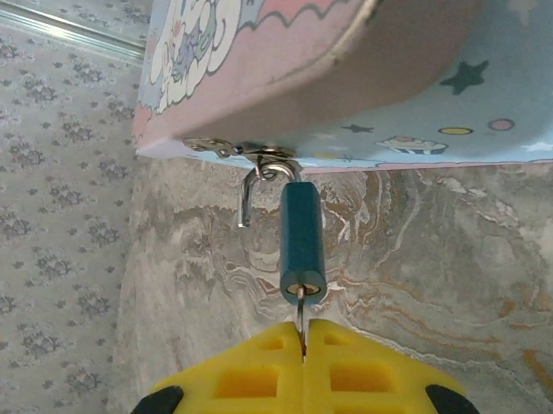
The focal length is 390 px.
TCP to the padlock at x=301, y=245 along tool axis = 9 millimeters.
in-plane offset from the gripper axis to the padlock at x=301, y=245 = Left by 1 millimeter, up by 22 millimeters.
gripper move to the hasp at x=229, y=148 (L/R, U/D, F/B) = Left by 21 millimeters, up by 37 millimeters, forward by 36 millimeters.
